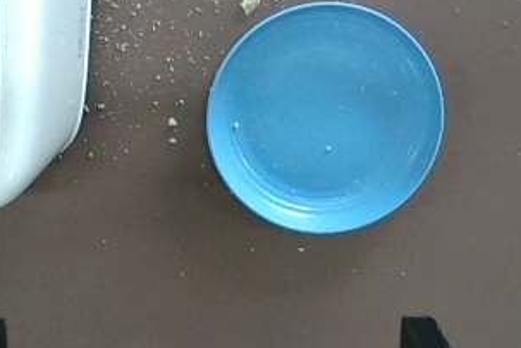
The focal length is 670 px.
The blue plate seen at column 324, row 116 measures 0.198 metres across.
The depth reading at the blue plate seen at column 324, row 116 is 0.571 metres.
